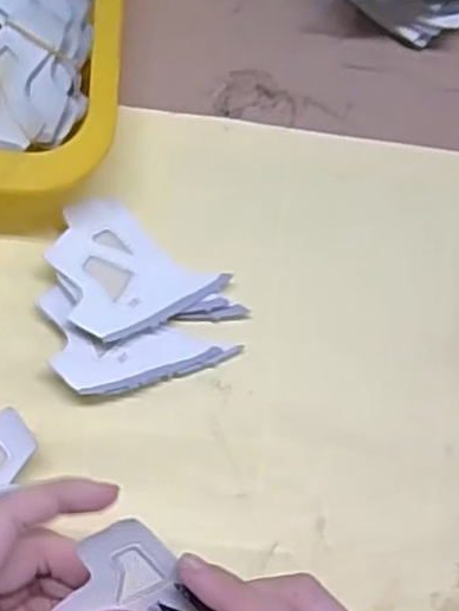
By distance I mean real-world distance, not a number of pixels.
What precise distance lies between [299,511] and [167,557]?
0.355 ft

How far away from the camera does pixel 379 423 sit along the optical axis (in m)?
0.370

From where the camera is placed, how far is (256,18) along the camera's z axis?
0.423 meters

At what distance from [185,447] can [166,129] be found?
0.515 feet

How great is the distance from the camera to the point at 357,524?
35.1 cm

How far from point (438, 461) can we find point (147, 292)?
6.25 inches

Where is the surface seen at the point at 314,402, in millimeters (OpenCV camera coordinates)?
(40, 48, 368)

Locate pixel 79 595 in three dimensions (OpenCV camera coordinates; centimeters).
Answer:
(-5.0, 9.8, 24.1)

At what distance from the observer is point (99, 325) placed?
34.2cm

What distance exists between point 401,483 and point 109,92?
0.730 feet

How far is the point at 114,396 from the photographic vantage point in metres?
0.346

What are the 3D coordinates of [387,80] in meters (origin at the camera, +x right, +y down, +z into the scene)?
(0.076, -0.107, 0.422)

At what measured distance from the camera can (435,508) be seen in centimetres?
36.0

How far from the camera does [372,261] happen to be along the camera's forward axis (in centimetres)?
39.7

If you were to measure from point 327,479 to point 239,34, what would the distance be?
0.747ft

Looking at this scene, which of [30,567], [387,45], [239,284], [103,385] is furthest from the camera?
[387,45]

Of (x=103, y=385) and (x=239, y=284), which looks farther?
(x=239, y=284)

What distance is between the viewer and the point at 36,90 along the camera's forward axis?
0.357 metres

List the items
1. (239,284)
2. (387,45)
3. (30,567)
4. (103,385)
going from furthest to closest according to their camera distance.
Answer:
(387,45) > (239,284) > (103,385) > (30,567)

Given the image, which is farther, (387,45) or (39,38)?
(387,45)

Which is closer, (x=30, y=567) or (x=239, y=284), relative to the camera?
(x=30, y=567)

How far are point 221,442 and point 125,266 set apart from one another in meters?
0.094

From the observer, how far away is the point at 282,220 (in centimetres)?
39.1
